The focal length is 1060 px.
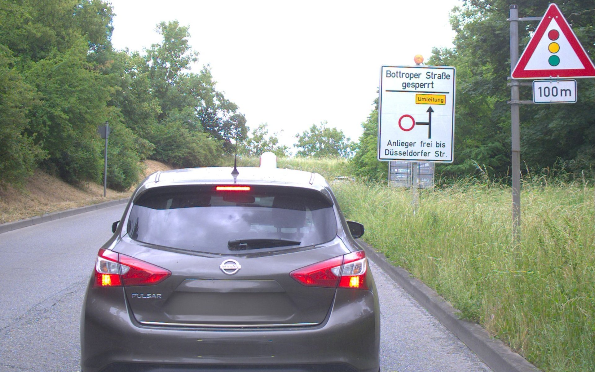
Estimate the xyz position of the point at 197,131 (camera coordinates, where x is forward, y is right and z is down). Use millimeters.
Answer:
(70861, -6527, -3345)

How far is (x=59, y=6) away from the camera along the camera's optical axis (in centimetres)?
3641

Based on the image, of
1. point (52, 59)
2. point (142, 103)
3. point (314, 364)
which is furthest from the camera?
point (142, 103)

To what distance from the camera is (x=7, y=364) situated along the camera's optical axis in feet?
27.0

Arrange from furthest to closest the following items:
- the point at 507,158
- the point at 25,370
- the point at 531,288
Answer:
1. the point at 507,158
2. the point at 531,288
3. the point at 25,370

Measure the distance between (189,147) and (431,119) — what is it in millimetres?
50716

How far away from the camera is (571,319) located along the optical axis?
23.6 feet

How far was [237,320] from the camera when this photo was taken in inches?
230

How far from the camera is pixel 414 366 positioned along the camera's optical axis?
334 inches

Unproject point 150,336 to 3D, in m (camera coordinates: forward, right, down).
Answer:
(5.73, -0.78, 0.83)

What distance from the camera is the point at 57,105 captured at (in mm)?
33769

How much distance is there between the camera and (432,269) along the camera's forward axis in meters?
13.5

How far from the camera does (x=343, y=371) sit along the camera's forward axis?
581 cm

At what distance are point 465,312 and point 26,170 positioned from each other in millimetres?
22934

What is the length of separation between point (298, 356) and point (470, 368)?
2860mm

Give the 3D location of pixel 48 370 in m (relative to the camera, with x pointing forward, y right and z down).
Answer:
(8.08, -1.88, 1.42)

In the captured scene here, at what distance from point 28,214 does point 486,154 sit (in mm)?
14687

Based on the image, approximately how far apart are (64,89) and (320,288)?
2979 centimetres

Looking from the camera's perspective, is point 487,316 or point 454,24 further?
point 454,24

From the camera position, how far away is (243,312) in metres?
5.81

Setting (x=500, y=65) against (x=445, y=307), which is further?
(x=500, y=65)

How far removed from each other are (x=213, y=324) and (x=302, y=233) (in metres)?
0.73
